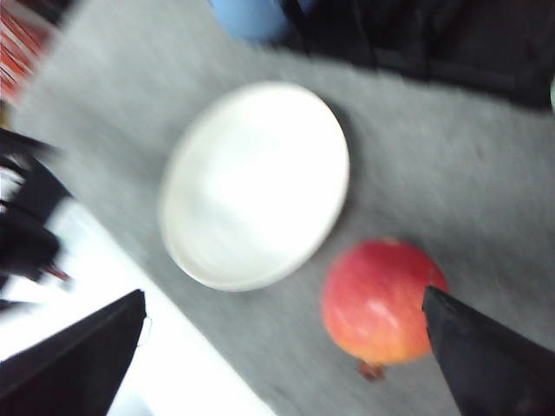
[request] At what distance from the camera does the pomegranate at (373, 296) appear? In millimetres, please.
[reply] 230
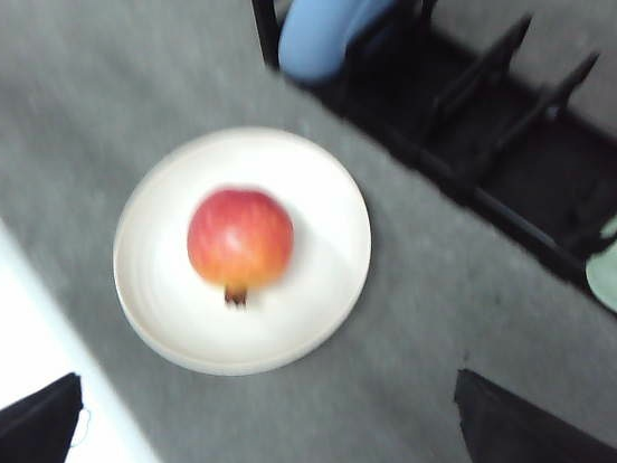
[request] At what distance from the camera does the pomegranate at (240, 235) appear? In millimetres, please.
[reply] 340
